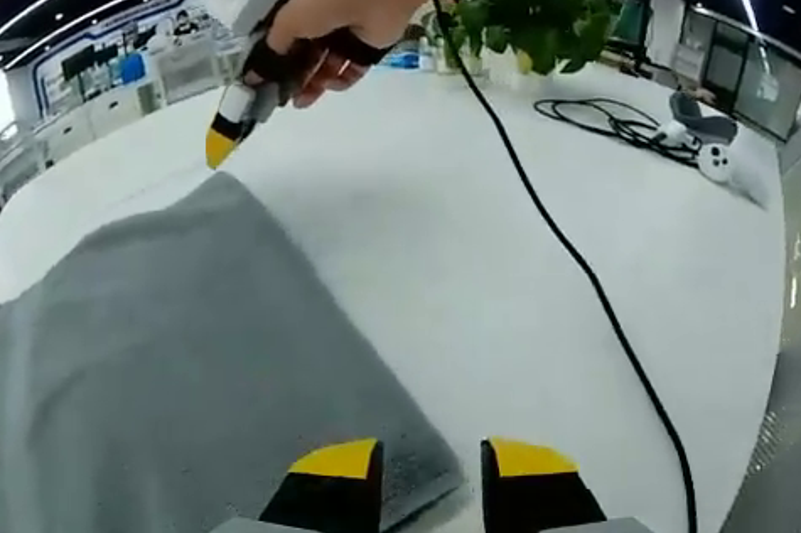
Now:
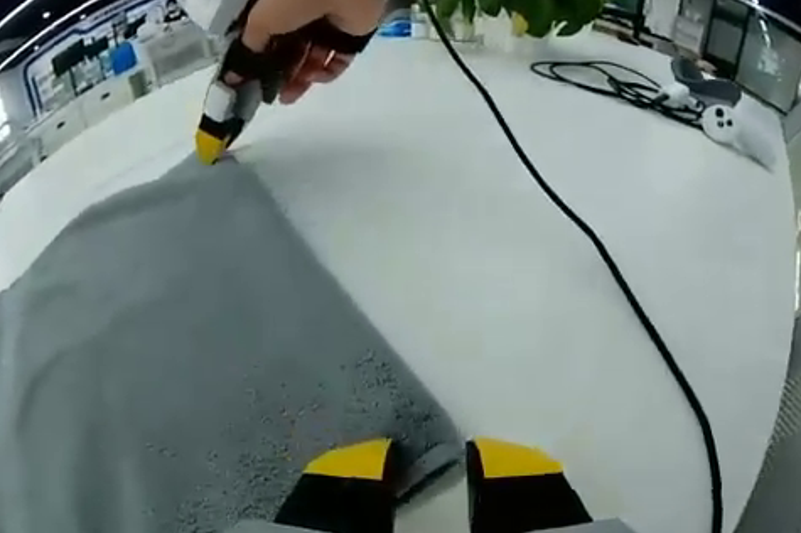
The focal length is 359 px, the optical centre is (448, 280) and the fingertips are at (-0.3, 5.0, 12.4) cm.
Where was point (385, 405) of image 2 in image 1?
[388, 433]
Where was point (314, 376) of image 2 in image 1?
[321, 407]
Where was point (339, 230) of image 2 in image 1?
[348, 264]
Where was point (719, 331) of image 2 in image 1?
[701, 369]
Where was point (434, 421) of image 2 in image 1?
[435, 451]
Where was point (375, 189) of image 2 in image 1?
[383, 228]
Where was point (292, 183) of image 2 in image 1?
[302, 217]
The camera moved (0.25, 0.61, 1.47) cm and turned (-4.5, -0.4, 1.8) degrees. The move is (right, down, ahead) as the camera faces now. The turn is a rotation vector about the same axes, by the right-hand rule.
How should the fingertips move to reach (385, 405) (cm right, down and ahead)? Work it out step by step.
Same point in image 1: (388, 433)
Lens distortion: too large to triangulate
Estimated depth ≈ 13.7 cm
Right of the camera ≈ -2.5 cm
Down from the camera ≈ 5.0 cm
Offset = (right, down, depth) − fingertips = (-2.5, 5.0, 13.7) − (-0.3, 5.0, 12.4) = (-2.2, 0.0, 1.3) cm
Between the fingers? maybe
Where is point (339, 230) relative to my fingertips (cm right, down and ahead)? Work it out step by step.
Same point in image 1: (348, 264)
Lens distortion: too large to triangulate
Estimated depth ≈ 21.0 cm
Right of the camera ≈ -6.6 cm
Down from the camera ≈ -3.0 cm
Offset = (right, down, depth) − fingertips = (-6.6, -3.0, 21.0) − (-0.3, 5.0, 12.4) = (-6.3, -8.0, 8.6) cm
Between the fingers? no
